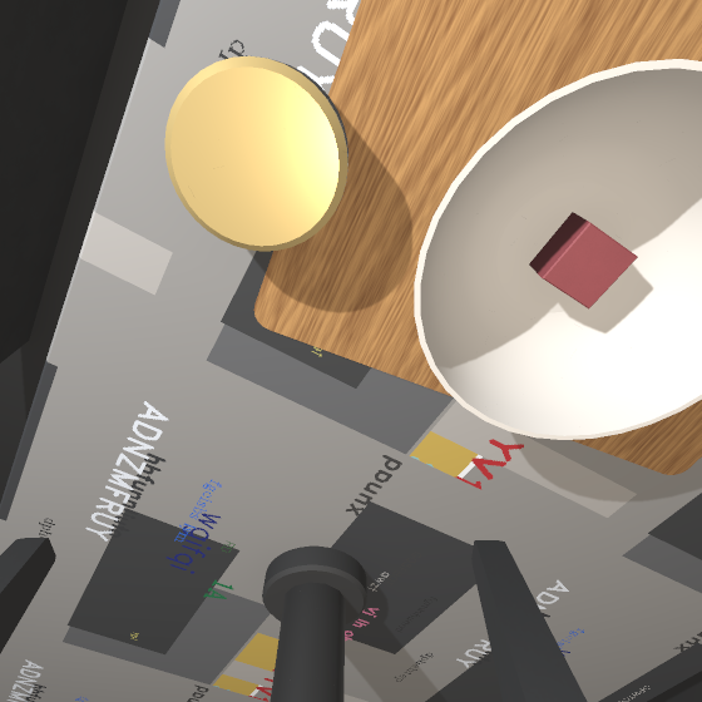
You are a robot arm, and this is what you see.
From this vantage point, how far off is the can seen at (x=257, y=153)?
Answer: That's 216 mm.
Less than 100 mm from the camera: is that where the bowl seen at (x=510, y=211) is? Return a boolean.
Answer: false
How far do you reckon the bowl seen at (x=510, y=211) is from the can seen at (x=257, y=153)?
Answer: My estimate is 137 mm.
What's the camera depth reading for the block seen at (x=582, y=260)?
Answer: I'd say 248 mm.
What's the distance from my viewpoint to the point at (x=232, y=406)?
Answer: Somewhere near 331 mm.
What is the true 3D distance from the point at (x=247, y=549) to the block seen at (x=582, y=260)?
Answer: They're about 339 mm apart.
